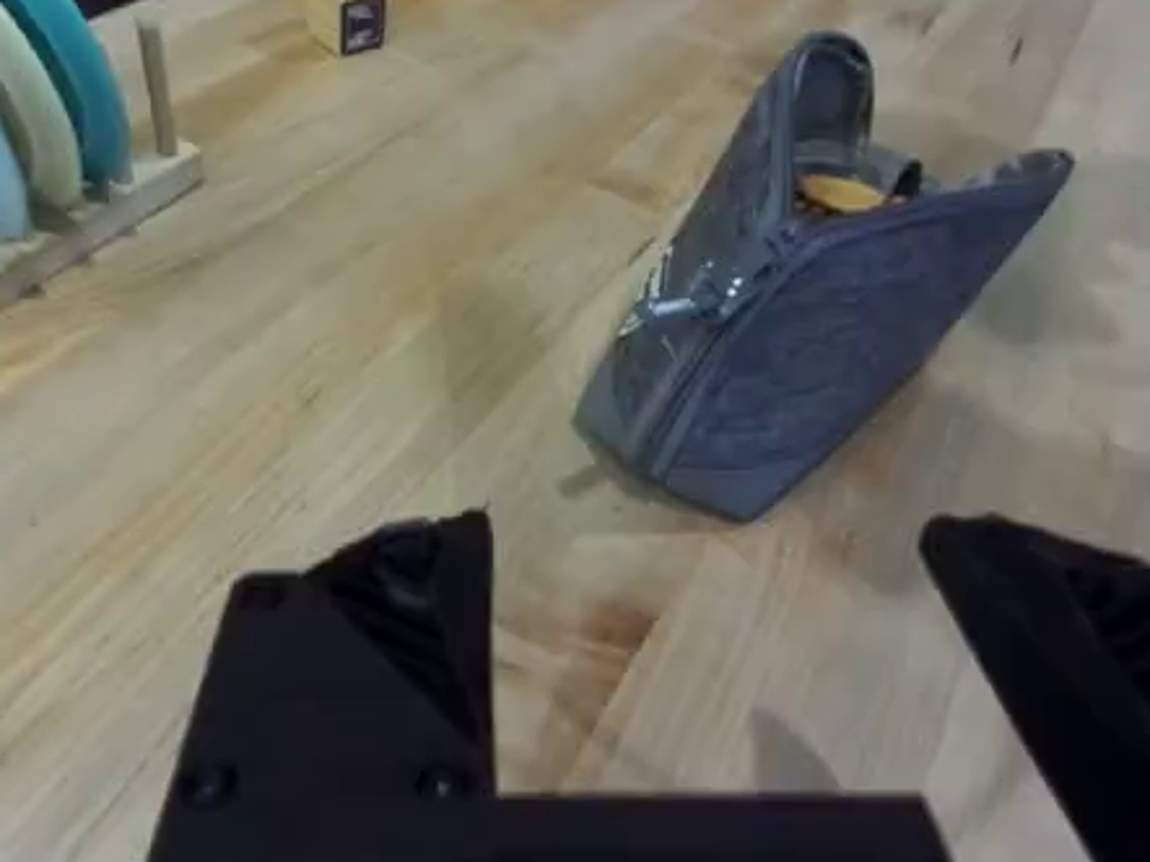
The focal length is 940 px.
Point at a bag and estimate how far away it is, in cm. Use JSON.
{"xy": [813, 338], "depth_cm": 31.3}
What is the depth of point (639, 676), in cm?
29.0
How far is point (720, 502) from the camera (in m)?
0.326
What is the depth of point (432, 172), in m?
0.450
